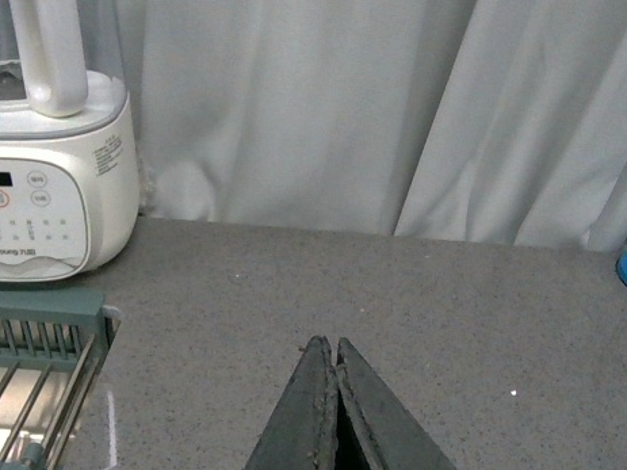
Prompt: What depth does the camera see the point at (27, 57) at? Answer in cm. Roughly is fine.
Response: 46 cm

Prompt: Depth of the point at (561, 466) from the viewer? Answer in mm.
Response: 427 mm

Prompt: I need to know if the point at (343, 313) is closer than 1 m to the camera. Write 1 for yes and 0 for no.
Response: 1

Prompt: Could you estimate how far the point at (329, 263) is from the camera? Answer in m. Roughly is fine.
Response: 0.63 m

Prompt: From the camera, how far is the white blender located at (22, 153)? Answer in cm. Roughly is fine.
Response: 45 cm

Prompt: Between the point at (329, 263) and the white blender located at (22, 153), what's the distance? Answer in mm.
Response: 343 mm

